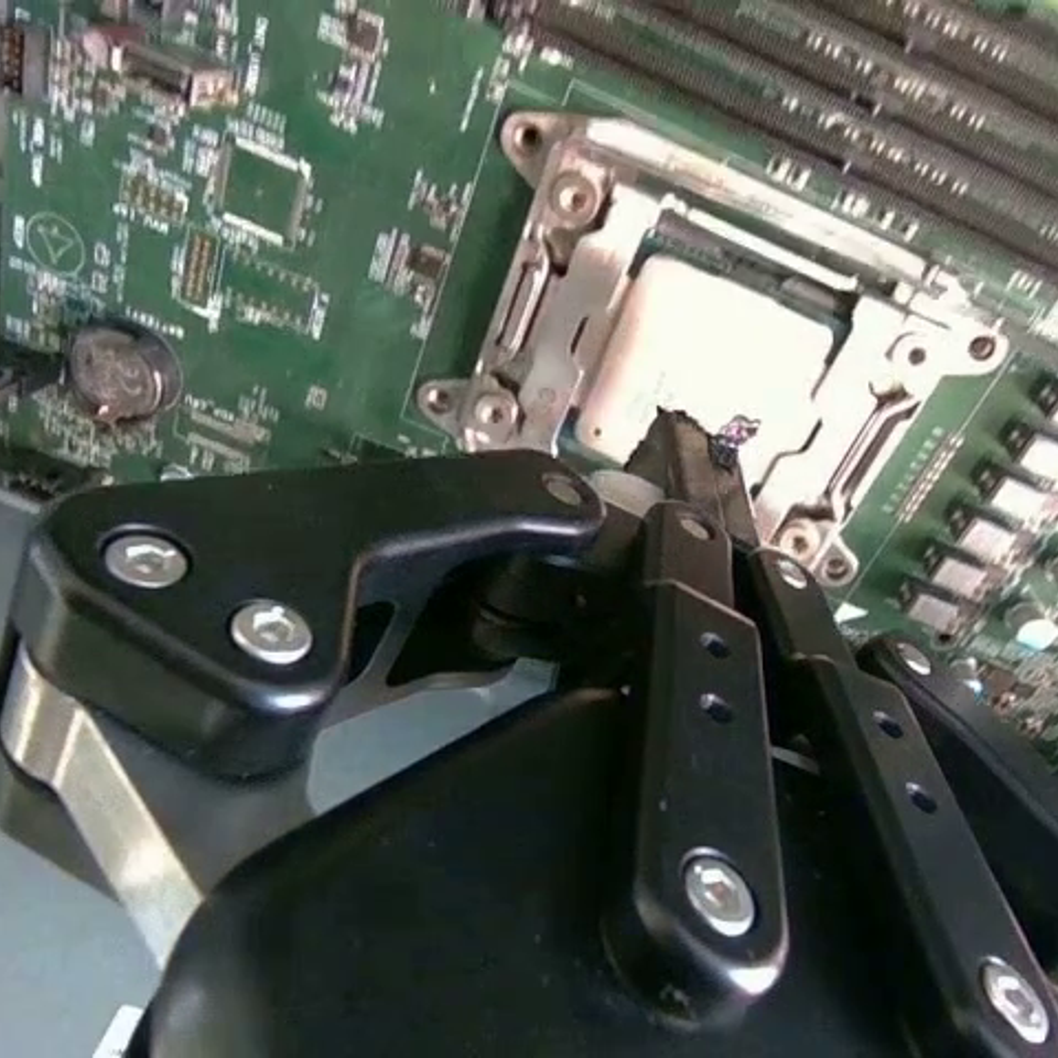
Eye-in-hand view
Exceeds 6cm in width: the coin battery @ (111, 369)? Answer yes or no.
No
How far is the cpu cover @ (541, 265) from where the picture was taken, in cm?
From the lens, the cpu cover @ (541, 265) is about 16.3cm away.
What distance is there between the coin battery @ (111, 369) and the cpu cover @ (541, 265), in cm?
In the real scene, the coin battery @ (111, 369) and the cpu cover @ (541, 265) are separated by 9.7cm, point to point.
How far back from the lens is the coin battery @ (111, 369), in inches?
In camera coordinates, the coin battery @ (111, 369) has a depth of 7.3in.
